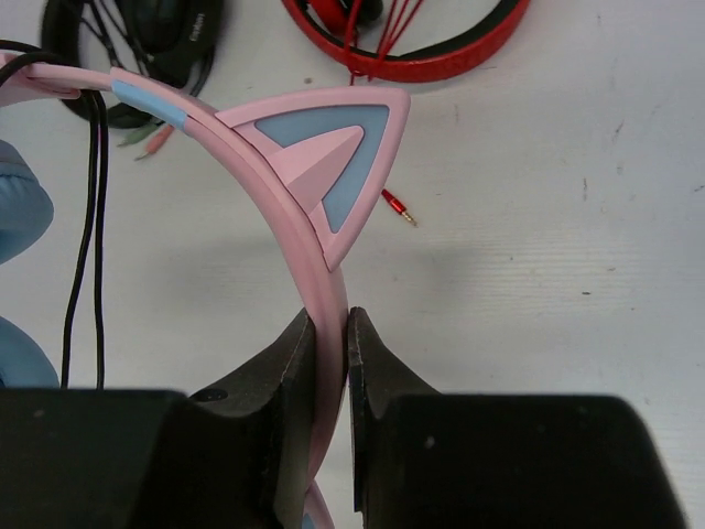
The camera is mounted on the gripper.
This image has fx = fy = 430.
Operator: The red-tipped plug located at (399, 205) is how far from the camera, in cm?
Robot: 31.8
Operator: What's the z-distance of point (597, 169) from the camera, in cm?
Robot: 28.2
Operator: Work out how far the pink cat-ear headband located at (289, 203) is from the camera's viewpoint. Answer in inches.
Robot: 4.5
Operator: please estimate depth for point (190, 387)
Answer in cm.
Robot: 36.9
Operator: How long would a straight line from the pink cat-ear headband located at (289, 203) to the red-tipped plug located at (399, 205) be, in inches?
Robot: 8.4
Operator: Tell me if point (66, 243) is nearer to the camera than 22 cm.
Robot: no
